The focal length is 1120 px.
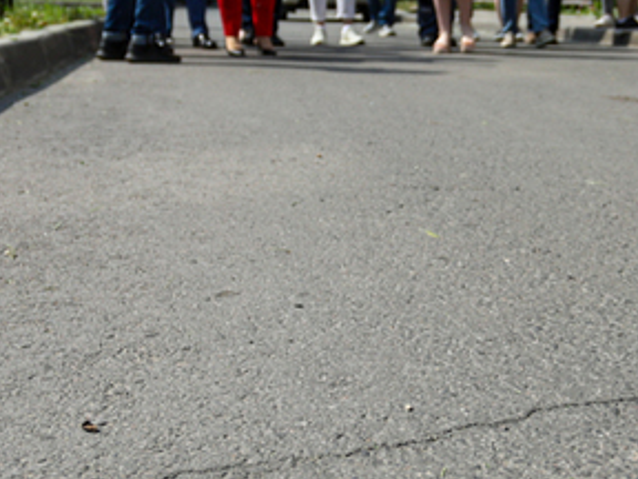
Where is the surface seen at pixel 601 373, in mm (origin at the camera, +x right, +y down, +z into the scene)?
(530, 253, 2078)

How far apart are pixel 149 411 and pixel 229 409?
0.13 metres

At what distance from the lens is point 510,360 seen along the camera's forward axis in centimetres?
217

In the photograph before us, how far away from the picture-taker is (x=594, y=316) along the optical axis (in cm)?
241

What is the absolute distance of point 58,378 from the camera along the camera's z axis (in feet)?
7.13

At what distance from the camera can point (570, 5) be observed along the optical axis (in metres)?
17.0

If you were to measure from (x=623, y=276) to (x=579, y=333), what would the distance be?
0.47 m

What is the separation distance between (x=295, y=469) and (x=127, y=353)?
0.63 metres

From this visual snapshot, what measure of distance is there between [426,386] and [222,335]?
50 centimetres

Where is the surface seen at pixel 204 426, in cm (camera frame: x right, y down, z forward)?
(-18, 30, 193)

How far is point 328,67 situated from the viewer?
25.2ft

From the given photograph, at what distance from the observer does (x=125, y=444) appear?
1.88m

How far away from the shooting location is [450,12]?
9.24m

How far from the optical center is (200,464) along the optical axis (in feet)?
5.88

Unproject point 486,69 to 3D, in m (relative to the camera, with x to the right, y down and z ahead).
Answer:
(1.16, -1.18, 7.68)

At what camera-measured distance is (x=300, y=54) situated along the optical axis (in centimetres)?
883
